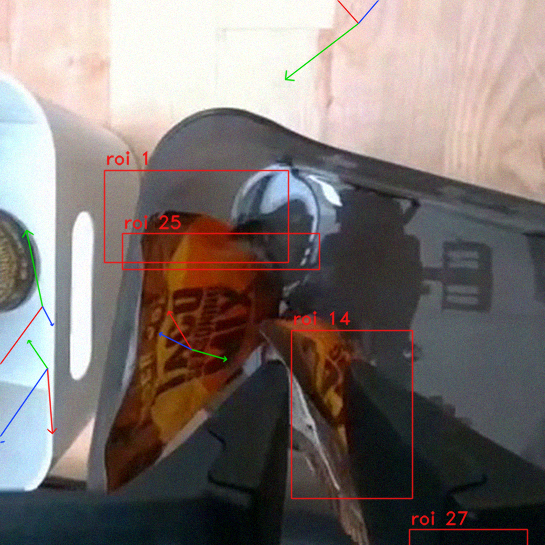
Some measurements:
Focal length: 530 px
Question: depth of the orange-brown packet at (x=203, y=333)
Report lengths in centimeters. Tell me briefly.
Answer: Maybe 16.2 cm.

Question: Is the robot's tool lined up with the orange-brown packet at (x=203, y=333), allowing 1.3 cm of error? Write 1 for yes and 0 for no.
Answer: 0

